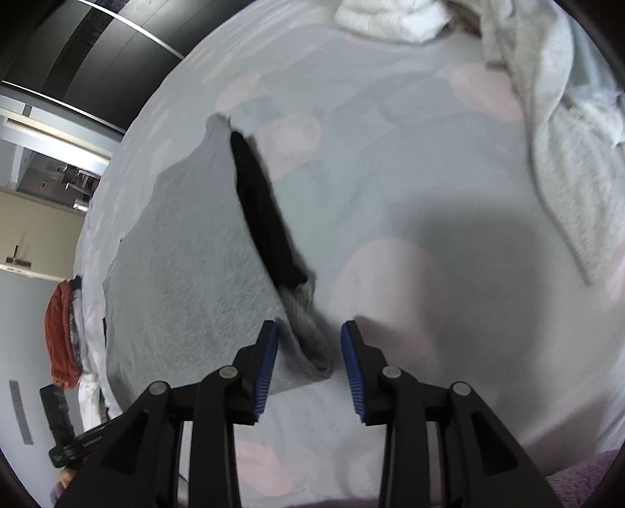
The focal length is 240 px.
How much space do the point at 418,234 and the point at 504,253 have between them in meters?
0.047

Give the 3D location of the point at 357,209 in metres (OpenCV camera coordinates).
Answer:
(0.026, -0.031, 0.132)

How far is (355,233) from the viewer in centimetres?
13.0

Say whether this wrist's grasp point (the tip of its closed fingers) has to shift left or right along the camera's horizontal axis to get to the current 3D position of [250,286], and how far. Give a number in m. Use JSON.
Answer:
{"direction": "left", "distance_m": 0.041}

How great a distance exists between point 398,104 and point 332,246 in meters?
0.107

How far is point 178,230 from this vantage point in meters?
0.213

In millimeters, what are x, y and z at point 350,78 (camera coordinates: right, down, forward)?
(32, -150, 150)

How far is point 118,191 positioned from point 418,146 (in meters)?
0.582

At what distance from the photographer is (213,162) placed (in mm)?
203

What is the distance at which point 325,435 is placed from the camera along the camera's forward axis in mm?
116

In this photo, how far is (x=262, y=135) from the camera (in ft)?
0.593

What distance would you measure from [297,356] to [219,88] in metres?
0.338

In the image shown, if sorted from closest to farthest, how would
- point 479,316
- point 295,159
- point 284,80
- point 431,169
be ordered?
point 479,316
point 431,169
point 295,159
point 284,80

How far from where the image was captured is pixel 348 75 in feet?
0.497

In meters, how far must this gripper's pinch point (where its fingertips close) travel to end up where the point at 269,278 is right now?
0.043

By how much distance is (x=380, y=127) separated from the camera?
132 millimetres

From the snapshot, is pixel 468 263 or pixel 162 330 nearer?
pixel 468 263

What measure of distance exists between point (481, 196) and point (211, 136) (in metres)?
0.251

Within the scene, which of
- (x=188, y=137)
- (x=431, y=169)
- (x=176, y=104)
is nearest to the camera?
(x=431, y=169)

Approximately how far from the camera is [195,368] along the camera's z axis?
0.173 m

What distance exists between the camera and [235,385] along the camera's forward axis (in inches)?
2.90

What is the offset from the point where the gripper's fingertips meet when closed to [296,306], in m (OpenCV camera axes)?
(-0.010, -0.013, 0.008)

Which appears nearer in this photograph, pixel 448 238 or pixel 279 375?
pixel 448 238

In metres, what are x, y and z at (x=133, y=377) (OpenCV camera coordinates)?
(-0.240, 0.151, 0.234)

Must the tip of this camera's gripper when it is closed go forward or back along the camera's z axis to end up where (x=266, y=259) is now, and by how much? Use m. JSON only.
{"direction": "forward", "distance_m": 0.023}

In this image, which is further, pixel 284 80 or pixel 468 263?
pixel 284 80

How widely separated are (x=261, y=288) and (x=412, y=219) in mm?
97
